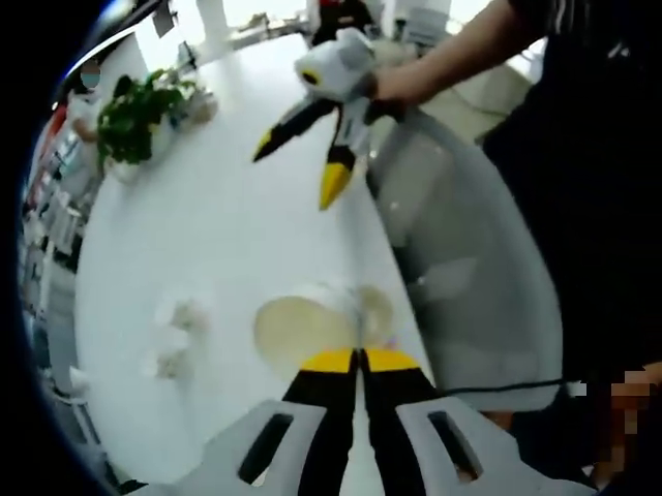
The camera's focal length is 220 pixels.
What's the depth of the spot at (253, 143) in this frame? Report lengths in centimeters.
Roughly 43.1 centimeters.
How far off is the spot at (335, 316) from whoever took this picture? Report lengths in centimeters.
Roughly 10.9 centimeters from the viewpoint.
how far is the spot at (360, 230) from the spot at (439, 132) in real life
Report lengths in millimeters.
Estimated: 191 millimeters.
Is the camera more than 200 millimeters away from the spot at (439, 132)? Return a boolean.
True
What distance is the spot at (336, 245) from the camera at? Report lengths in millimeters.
Its depth is about 337 millimeters.
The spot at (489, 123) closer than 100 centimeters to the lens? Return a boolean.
False
